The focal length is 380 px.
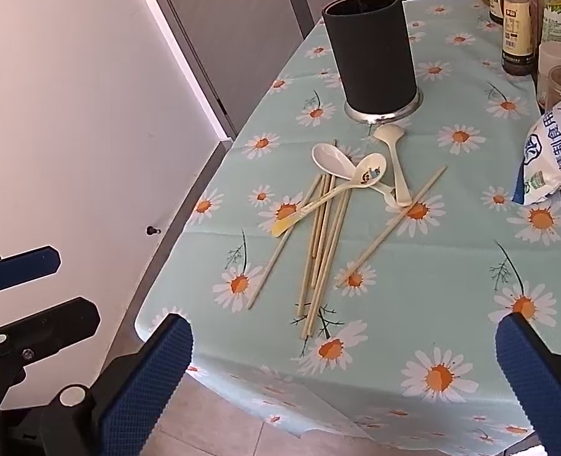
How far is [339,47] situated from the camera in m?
0.446

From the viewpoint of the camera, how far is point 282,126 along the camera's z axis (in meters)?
0.584

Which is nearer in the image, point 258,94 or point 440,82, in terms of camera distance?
point 440,82

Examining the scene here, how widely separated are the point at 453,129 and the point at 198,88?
1.768 meters

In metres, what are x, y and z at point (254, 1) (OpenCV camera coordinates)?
(-0.150, -0.980, 1.438)

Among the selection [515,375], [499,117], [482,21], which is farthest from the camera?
[482,21]

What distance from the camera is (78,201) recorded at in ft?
4.770

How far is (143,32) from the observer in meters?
1.588

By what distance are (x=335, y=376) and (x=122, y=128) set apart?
1.629 meters

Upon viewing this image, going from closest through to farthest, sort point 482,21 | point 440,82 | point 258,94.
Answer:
point 440,82 → point 482,21 → point 258,94

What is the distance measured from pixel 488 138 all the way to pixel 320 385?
0.352 m

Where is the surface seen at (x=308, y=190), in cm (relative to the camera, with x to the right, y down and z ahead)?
(3.4, -4.7, 47.1)

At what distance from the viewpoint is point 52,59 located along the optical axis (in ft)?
4.002

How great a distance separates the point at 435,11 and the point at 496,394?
79.5 cm

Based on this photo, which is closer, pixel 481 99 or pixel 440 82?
pixel 481 99

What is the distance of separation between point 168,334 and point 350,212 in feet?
1.109

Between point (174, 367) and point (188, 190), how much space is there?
200.6 cm

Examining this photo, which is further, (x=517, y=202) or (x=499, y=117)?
(x=499, y=117)

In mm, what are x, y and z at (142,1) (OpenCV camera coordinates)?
(-726, -1082, 1525)

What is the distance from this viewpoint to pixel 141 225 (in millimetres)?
1774

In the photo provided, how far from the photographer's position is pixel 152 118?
1757 mm

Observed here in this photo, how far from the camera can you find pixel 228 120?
2.088m

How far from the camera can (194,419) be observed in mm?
1262
